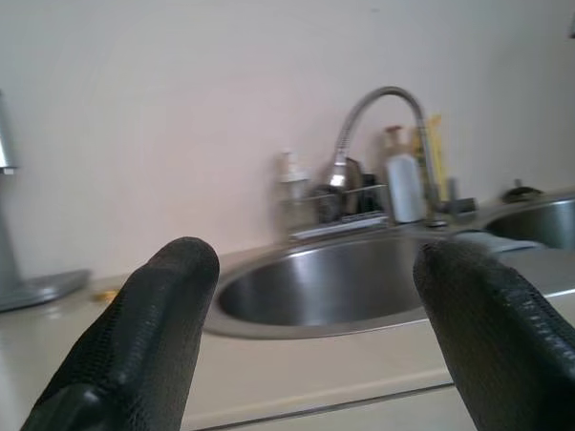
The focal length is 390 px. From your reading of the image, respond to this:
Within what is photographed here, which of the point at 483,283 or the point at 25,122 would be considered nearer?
the point at 483,283

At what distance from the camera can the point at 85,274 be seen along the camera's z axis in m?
0.78

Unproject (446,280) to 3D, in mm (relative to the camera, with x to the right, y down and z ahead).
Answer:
(35, 15, 85)

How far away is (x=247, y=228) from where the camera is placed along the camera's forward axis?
0.83 metres

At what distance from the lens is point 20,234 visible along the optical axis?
0.83 meters

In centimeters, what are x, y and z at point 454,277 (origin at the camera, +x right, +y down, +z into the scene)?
(3.6, 1.3, 8.2)

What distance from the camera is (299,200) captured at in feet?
2.54

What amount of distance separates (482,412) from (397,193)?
709 mm

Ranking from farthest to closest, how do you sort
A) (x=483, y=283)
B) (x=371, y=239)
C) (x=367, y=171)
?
(x=367, y=171)
(x=371, y=239)
(x=483, y=283)

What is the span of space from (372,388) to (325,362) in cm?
5.0

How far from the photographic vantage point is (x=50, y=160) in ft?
2.69

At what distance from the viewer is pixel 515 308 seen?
66 mm

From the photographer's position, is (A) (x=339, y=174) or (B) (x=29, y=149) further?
(B) (x=29, y=149)

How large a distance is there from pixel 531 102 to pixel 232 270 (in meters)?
0.71

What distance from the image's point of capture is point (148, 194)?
32.47 inches

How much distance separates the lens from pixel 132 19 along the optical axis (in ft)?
2.63

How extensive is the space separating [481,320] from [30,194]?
956 millimetres

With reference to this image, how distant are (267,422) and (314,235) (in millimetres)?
531

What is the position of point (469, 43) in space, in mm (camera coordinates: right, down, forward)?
(382, -363, 800)

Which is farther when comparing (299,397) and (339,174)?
(339,174)

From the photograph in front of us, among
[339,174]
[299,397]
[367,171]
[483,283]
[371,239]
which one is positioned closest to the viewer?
[483,283]

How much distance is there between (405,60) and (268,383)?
73.9 centimetres

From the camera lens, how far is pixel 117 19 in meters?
0.80
